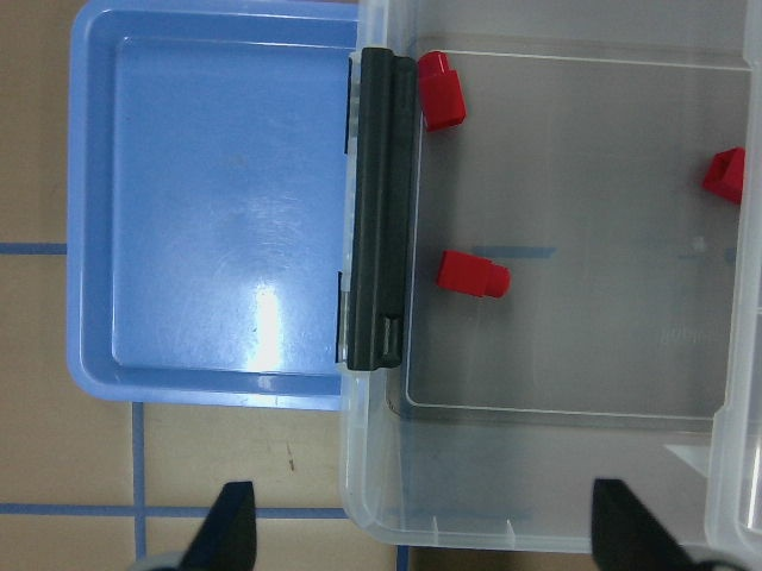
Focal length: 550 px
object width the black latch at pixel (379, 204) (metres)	0.033
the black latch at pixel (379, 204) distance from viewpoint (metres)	0.311
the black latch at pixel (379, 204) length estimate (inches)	7.0
